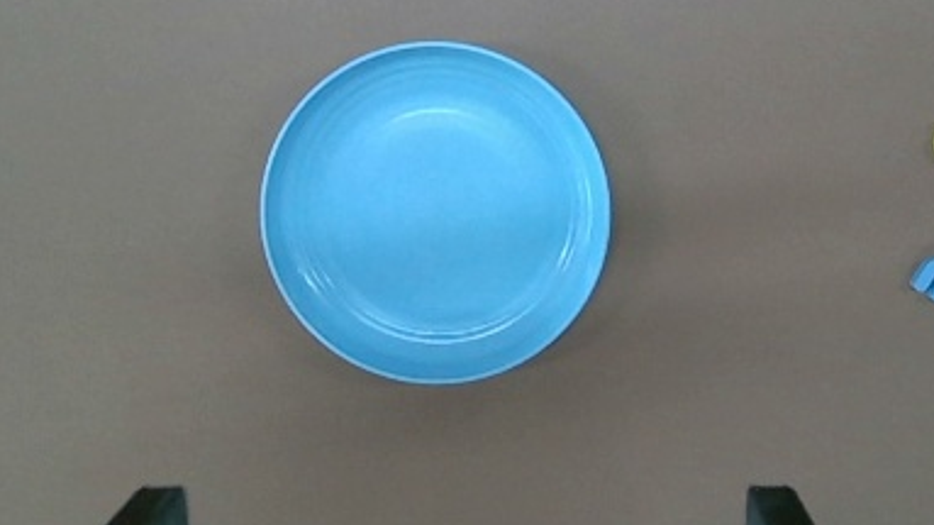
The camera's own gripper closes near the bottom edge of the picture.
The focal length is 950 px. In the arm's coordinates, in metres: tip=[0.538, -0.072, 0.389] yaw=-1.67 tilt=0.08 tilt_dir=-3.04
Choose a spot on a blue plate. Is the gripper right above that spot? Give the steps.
Blue plate: pixel (437, 181)
Where the gripper would land: (501, 146)
Gap right in the image: about -0.038 m
Gap up in the image: about -0.021 m
Image right, in the arm's axes = (cos(yaw), sin(yaw)) = (cos(-1.67), sin(-1.67)) = (-0.099, -0.995)
Image up, in the arm's axes = (-sin(yaw), cos(yaw)) = (0.995, -0.099)
Move = gap right * image right + gap up * image up = -0.038 * (-0.099, -0.995) + (-0.021) * (0.995, -0.099) = (-0.017, 0.040) m
Goal = tip + move = (0.538, -0.072) + (-0.017, 0.040) = (0.521, -0.032) m
Distance to move = sqrt((-0.017)^2 + 0.040^2) = 0.043 m
Lined up (within 0.02 m)? 0.043 >= 0.02, so no
